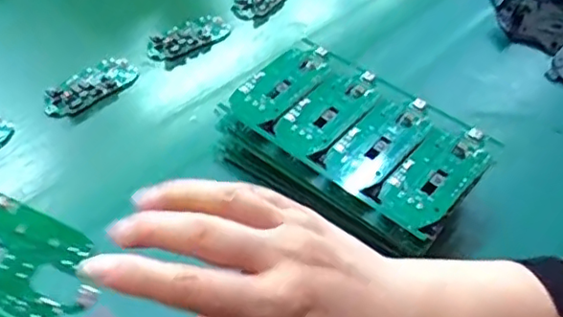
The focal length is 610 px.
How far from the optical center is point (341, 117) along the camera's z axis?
0.478 m

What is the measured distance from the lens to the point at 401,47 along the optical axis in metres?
0.684

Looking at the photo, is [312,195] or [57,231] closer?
[57,231]

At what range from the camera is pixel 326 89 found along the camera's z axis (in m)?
0.500

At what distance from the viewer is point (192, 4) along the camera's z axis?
2.609ft

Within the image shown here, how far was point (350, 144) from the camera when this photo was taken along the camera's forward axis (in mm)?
463

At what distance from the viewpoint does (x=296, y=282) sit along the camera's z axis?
0.855 ft

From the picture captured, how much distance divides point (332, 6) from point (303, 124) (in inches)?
12.98

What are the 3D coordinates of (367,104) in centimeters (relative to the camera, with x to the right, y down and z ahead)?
(6.7, -4.2, 48.6)

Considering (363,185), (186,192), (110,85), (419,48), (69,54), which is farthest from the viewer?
(69,54)

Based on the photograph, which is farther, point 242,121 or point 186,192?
point 242,121

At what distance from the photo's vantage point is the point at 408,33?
2.276ft

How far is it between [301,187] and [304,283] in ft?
0.699

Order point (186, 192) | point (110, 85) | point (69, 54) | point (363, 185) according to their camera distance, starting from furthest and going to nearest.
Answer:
point (69, 54) > point (110, 85) > point (363, 185) > point (186, 192)

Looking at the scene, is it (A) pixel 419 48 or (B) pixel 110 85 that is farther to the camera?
(A) pixel 419 48

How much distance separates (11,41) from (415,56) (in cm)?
48.9

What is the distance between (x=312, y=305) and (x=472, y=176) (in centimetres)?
23.2

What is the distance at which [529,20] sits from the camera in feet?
2.308

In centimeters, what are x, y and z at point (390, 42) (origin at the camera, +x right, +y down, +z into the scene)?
(12.1, -12.9, 68.8)

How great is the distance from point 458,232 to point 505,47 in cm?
27.0

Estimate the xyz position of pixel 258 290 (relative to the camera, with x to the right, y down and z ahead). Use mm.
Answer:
(-9, 55, 255)

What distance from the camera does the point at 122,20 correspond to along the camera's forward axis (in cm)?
77.7

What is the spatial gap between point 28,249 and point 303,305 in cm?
13.0
